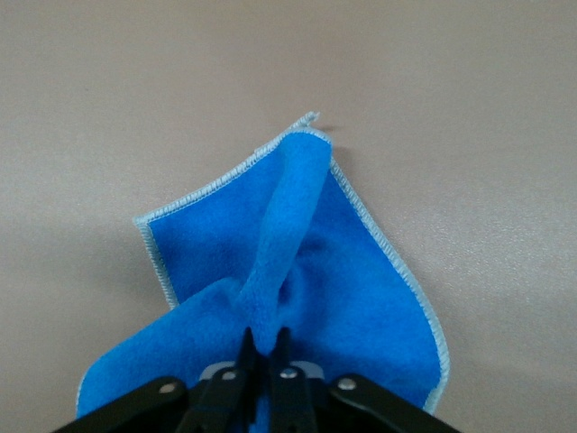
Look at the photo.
Input: Looking at this photo, what's the depth of point [295, 122]? Measure in centimetres. A rough figure will do. Don't use digits.
Output: Twenty-one centimetres
Input: Give the depth of point [237, 232] relative to the camera. Measure in centimetres. A rough figure will do. Don't use digits.
Output: Nineteen centimetres
Input: Give the depth of point [423, 159] relative to the camera. Measure in centimetres. A rough figure will do. Don't use digits.
Output: Twenty centimetres
Input: Do you think point [70, 18] or point [438, 116] is closer to the camera?
Output: Point [438, 116]
Input: Does point [427, 69] lie beyond 10 centimetres of the camera? Return a boolean.
Output: True
Input: In this picture, how far from the camera is point [330, 243]? Measure in centimetres. A rough figure will do. Don't use digits.
Output: Eighteen centimetres
